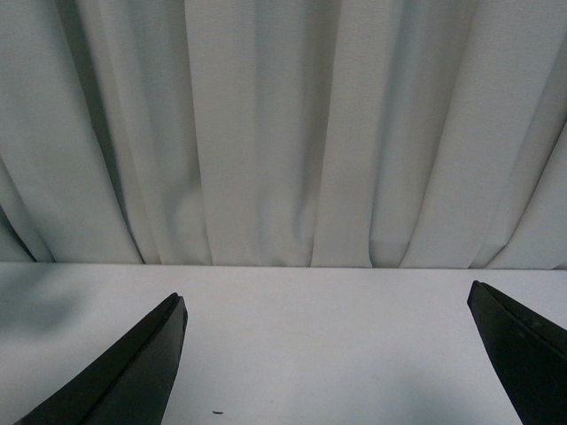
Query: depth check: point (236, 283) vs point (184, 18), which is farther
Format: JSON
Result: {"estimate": "point (236, 283)"}
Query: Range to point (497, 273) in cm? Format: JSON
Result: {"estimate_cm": 49.7}
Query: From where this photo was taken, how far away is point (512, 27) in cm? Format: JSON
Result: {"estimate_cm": 30.6}
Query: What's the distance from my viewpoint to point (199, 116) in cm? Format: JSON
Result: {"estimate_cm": 37.5}
